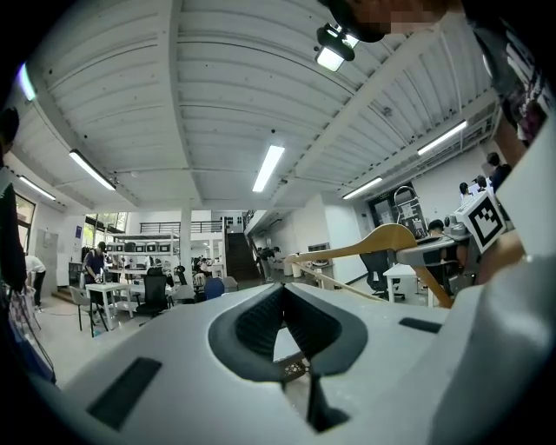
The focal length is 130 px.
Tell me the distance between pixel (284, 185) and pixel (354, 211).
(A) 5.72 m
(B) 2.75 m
B
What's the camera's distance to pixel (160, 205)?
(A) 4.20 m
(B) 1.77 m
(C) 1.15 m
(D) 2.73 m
D
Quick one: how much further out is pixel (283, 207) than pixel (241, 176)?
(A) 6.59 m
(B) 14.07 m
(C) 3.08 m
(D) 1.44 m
D
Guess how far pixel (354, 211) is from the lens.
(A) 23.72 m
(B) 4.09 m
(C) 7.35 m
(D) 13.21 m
B
